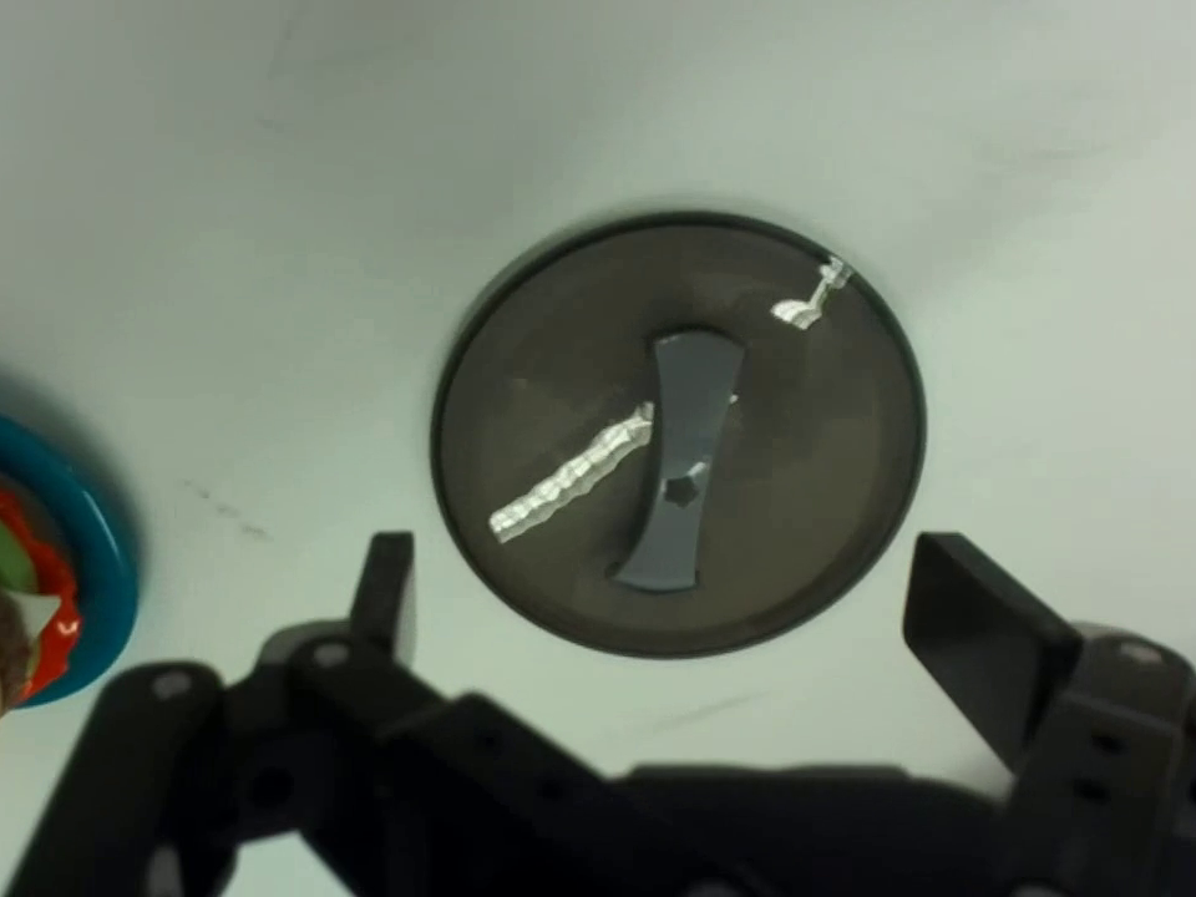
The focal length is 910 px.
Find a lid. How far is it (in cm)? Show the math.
Location: (680, 427)
Endpoints: (434, 435), (923, 435)
Apparent size = 923 - 434 = 489 px
True size ≈ 11.3 cm
Distance = focal length · true size / apparent size = 910 · 11.3 / 489 = 21.0 cm
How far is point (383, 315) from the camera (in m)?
0.209
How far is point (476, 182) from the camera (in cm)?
19.5
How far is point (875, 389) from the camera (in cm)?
20.5
